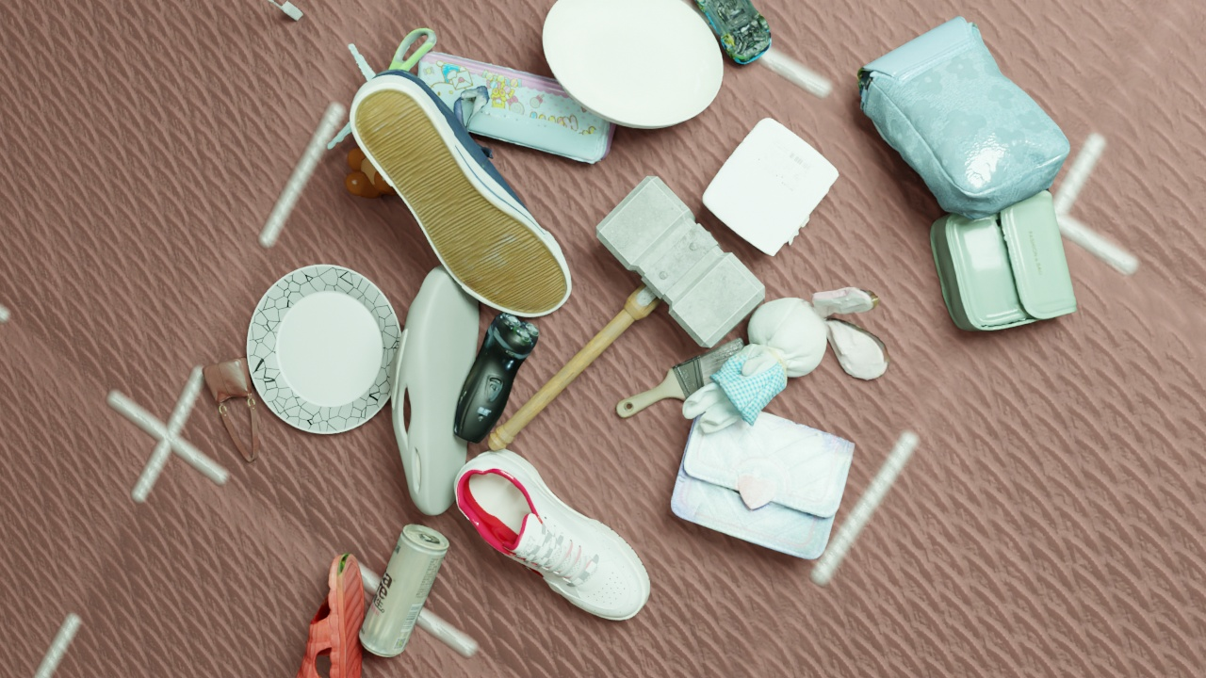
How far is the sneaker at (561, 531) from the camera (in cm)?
88.6
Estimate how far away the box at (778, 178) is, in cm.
87.0
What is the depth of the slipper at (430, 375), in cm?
91.7
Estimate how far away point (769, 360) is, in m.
0.795
